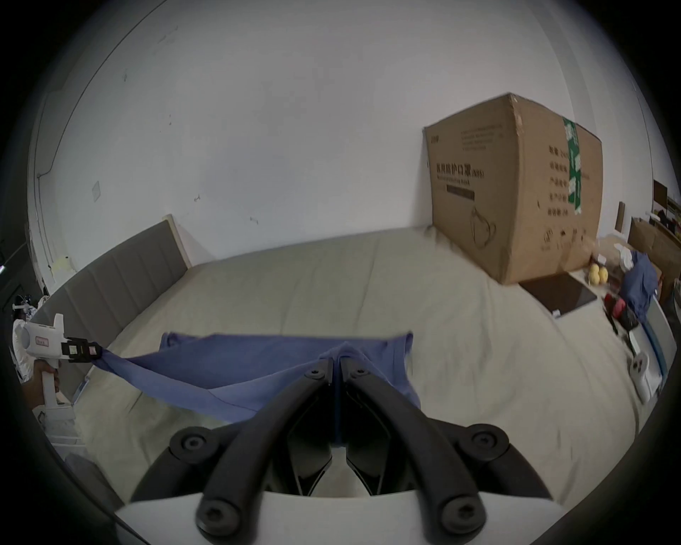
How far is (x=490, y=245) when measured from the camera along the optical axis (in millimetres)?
482

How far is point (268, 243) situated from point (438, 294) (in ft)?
2.939

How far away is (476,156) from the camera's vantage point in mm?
443

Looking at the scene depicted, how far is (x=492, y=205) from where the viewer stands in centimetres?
43.5

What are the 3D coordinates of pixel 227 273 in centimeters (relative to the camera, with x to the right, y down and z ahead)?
(-52.3, 0.2, 84.2)

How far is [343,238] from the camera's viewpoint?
0.954 metres

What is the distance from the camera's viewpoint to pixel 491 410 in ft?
0.647

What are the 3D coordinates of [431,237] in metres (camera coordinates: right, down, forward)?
(0.393, -0.155, 0.807)

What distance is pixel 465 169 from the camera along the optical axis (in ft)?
1.729

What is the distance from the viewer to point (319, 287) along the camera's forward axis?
1.946 ft

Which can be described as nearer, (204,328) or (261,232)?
(204,328)

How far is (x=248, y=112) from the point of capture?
71.4cm

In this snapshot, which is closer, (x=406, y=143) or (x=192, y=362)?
(x=192, y=362)

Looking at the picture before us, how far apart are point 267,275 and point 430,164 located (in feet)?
2.868

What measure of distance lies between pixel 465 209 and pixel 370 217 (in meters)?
0.477

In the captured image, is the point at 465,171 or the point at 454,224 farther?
the point at 454,224

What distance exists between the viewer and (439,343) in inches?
13.27

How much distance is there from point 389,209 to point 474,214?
0.468 metres

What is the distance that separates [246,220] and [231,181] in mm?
232

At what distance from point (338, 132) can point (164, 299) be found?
45.26 inches

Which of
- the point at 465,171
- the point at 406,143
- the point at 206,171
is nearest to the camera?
the point at 465,171

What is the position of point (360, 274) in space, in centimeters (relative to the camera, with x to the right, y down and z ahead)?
(6.0, 0.4, 62.0)

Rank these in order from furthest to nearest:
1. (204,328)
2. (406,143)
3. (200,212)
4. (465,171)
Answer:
(200,212), (406,143), (465,171), (204,328)
